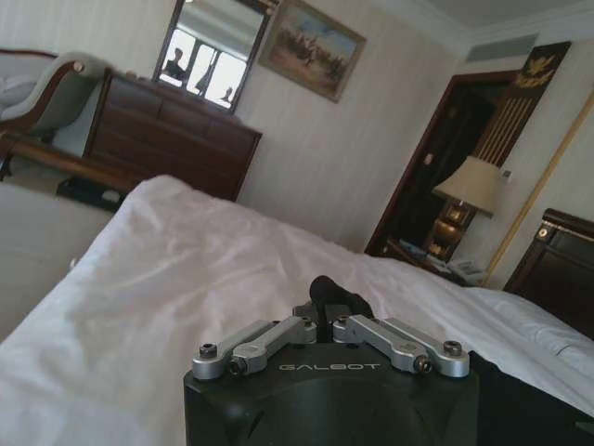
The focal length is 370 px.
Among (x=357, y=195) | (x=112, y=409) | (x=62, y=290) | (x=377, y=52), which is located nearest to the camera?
(x=112, y=409)

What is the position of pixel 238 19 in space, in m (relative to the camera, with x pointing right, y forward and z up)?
(-0.450, 2.763, 1.580)

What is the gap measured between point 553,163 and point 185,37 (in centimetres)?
263.3

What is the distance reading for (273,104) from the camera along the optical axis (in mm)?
3060

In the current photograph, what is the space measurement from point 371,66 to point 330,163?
89.0 centimetres

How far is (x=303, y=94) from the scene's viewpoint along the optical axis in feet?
10.142

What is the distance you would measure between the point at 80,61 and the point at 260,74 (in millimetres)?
1317

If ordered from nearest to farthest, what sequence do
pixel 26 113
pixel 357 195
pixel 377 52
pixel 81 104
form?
pixel 26 113, pixel 81 104, pixel 377 52, pixel 357 195

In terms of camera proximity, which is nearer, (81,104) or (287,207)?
(81,104)

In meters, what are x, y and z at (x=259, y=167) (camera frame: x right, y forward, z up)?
(-0.341, 3.212, 0.522)

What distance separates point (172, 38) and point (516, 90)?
2509 mm

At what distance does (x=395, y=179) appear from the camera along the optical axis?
354.9 cm

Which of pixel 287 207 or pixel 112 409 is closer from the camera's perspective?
pixel 112 409

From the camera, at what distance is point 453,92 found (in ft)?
10.592

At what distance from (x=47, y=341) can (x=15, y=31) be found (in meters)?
2.977

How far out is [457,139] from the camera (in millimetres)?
3225

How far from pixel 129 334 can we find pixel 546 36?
10.240 ft

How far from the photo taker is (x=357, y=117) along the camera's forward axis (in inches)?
128.52

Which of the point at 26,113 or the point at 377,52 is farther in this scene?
the point at 377,52

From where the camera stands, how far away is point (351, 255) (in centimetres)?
159.8

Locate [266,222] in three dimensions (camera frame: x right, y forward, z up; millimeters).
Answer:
(-119, 1390, 18)

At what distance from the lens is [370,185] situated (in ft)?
11.513

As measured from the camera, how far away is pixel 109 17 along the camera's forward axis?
2.582 m
